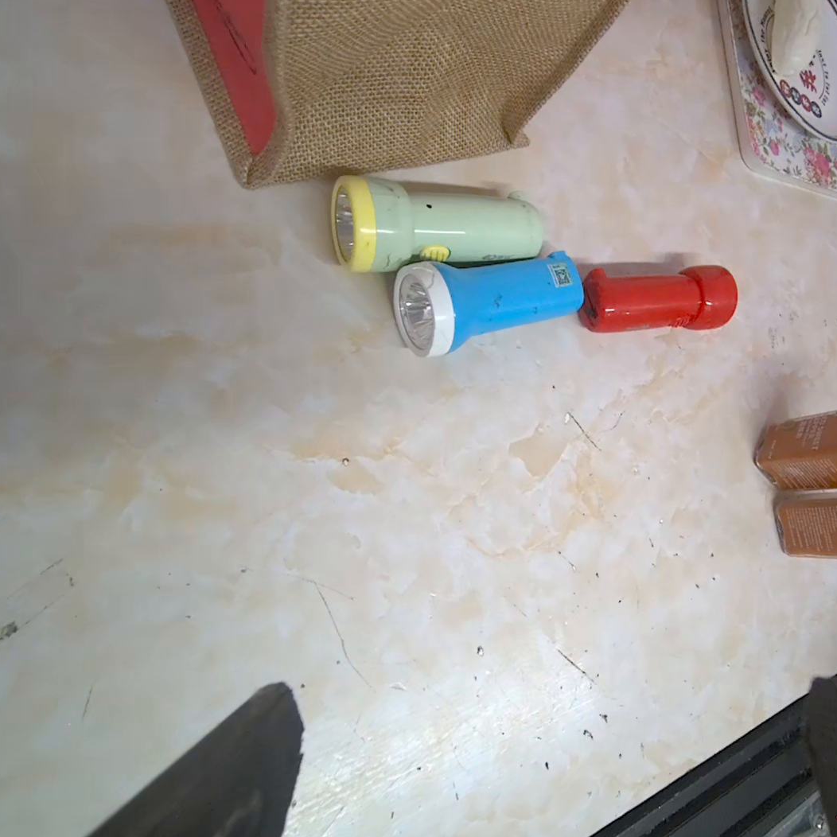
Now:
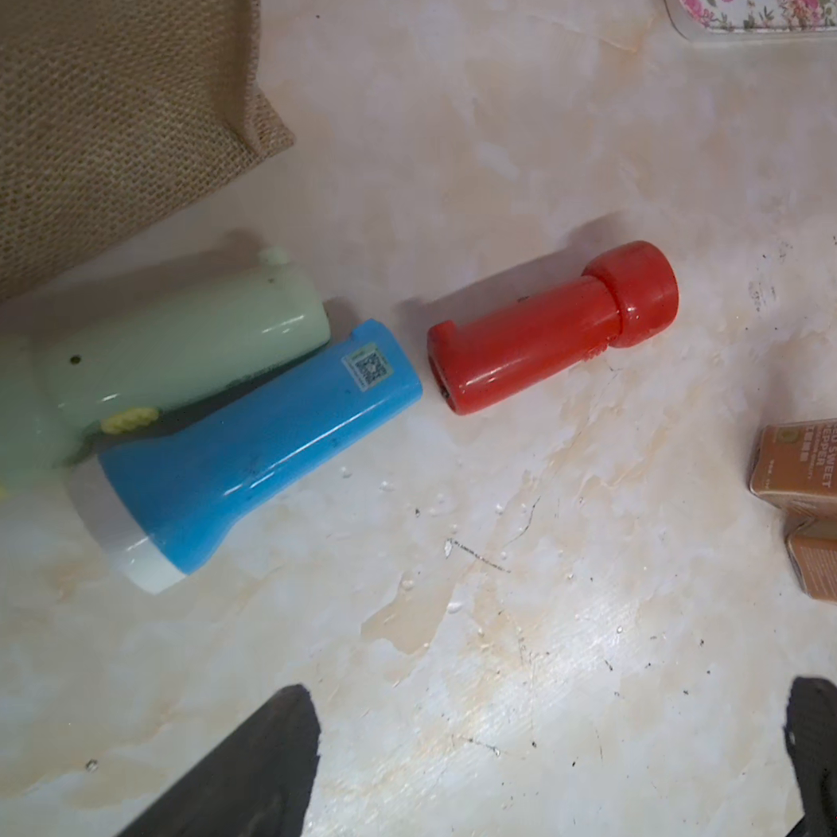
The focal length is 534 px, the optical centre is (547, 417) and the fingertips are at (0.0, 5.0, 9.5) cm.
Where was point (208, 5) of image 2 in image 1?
[547, 54]
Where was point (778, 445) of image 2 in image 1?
[779, 431]
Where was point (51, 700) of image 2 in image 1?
[334, 410]
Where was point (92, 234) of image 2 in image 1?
[424, 153]
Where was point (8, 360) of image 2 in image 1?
[402, 192]
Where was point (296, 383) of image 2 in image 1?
[524, 268]
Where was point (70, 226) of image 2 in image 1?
[419, 143]
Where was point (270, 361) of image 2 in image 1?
[507, 254]
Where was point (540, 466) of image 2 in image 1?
[628, 390]
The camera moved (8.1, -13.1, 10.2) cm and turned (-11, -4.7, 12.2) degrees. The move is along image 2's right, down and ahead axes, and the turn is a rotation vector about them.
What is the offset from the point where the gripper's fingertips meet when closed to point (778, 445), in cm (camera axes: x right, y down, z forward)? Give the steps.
In image 1: (779, 431)
Lens distortion: small
Corrected for the turn = (779, 431) rotated by (11, 4.7, -12.2) degrees = (825, 269)
Shift in y = 269 - 445 = -176 px
Pixels from centre = 269 - 417 = -148 px
Depth = (focal length * move down - pixels from centre * move ahead) / shift = (534 * (-13.1) - (-148) * 10.2) / (-176) = (-6995.4 - (-1509.6)) / (-176) = -5485.8 / (-176) = 31.2 cm
Right of the camera = (x - centre x) * depth / focal length = (778 - 547) * 31.2 / 534 = 13.5 cm
Down from the camera = (y - centre y) * depth / focal length = (445 - 417) * 31.2 / 534 = 1.6 cm
Offset = (right, down, depth) - fingertips = (13.5, 1.6, 31.2) - (0.0, 5.0, 9.5) = (13.5, -3.4, 21.7) cm
Is that point where the fingertips would close? no
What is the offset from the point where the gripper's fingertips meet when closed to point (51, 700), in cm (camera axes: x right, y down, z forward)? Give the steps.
In image 1: (334, 410)
Lens distortion: small
Corrected for the turn = (334, 410) rotated by (11, 4.7, -12.2) degrees = (373, 349)
Shift in y = 349 - 700 = -351 px
Pixels from centre = 349 - 417 = -68 px
Depth = (focal length * move down - pixels from centre * move ahead) / shift = (534 * (-13.1) - (-68) * 10.2) / (-351) = (-6995.4 - (-693.6)) / (-351) = -6301.8 / (-351) = 18.0 cm
Right of the camera ~ -16.8 cm
Down from the camera ~ 9.0 cm
Offset = (right, down, depth) - fingertips = (-16.8, 9.0, 18.0) - (0.0, 5.0, 9.5) = (-16.8, 4.0, 8.5) cm
Is that point where the fingertips would close? no
